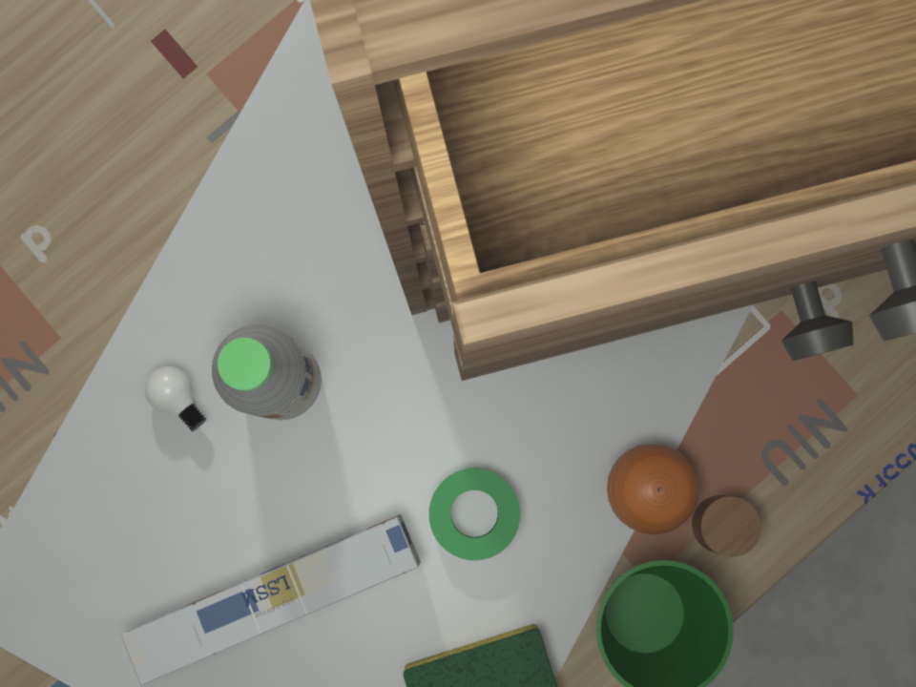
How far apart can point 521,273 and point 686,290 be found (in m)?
0.05

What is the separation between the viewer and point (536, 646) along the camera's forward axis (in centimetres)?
82.4

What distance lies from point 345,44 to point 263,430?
0.56 metres

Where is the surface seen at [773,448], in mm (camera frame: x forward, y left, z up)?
(866, -217, -73)

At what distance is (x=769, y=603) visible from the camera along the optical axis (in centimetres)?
171.2

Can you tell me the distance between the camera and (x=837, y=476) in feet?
2.83

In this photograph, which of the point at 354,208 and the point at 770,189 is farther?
the point at 354,208

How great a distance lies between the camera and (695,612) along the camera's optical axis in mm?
828

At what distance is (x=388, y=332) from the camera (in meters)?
0.87

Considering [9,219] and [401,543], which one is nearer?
[401,543]

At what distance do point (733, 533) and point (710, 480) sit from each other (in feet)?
0.16

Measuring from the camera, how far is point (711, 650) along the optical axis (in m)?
0.79

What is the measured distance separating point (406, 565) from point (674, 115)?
0.45 m

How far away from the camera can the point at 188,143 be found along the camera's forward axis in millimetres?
887

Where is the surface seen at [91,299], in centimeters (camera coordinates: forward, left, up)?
(87.7, 25.6, 3.1)

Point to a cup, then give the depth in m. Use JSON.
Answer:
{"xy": [664, 627], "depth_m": 0.851}

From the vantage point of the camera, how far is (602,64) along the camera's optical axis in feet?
1.45

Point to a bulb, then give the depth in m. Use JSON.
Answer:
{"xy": [174, 395], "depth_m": 0.840}

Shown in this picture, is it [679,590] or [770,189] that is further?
[679,590]
